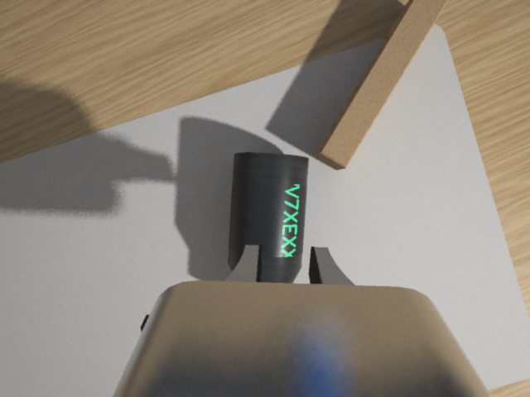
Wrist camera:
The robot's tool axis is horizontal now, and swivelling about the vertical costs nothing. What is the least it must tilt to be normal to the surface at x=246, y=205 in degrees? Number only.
57

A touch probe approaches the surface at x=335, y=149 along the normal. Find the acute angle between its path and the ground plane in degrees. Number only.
90

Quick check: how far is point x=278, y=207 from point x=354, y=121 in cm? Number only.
6.2

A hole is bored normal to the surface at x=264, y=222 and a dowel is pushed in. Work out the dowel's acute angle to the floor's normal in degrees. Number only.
3

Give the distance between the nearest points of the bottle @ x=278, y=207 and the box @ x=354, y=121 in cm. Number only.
0.6

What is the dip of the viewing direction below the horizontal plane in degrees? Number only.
87

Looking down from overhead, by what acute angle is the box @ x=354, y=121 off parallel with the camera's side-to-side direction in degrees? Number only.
59

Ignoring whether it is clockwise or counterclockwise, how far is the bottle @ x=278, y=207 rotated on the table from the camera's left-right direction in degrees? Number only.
86

